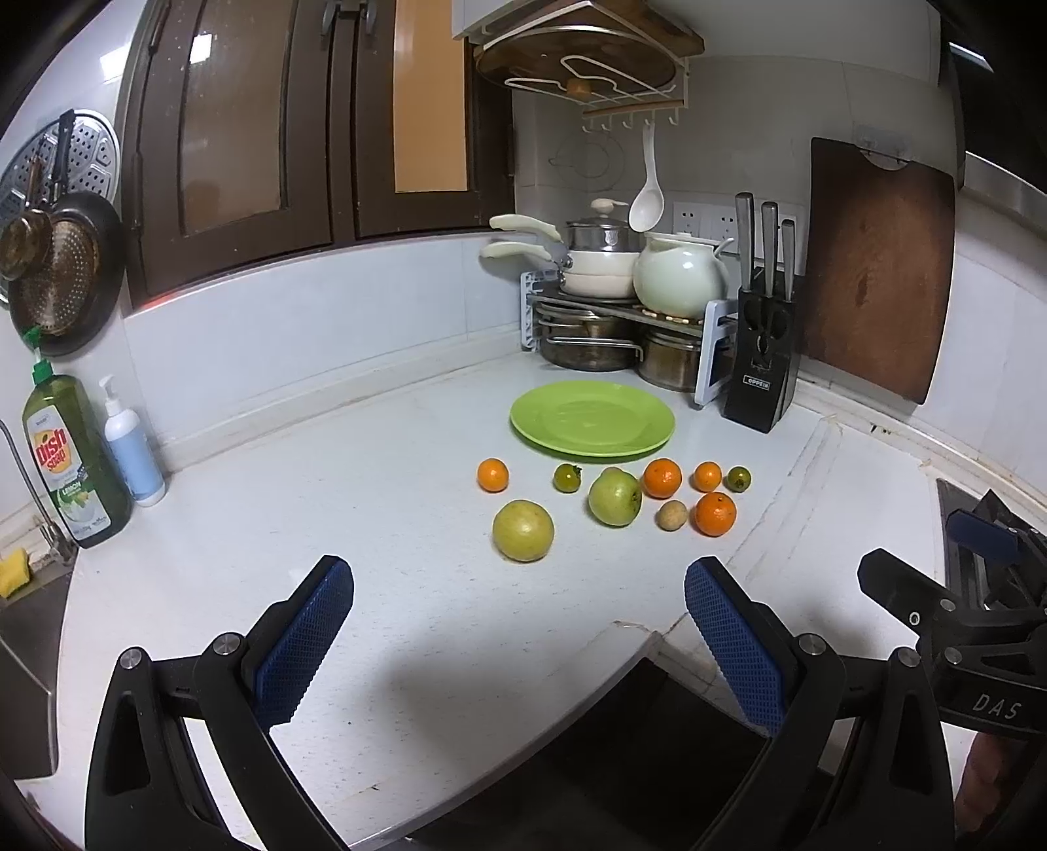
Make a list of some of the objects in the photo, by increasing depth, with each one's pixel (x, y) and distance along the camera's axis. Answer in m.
yellow-green round fruit: [523, 531]; 0.310 m
orange: [715, 513]; 0.333 m
yellow-green round fruit: [614, 499]; 0.345 m
yellow-green round fruit: [673, 514]; 0.347 m
orange: [662, 478]; 0.381 m
yellow-green round fruit: [738, 479]; 0.389 m
orange: [707, 476]; 0.392 m
small green fruit: [567, 478]; 0.403 m
orange: [493, 476]; 0.404 m
black knife block: [761, 386]; 0.498 m
green plate: [584, 418]; 0.548 m
white ladle: [646, 210]; 0.595 m

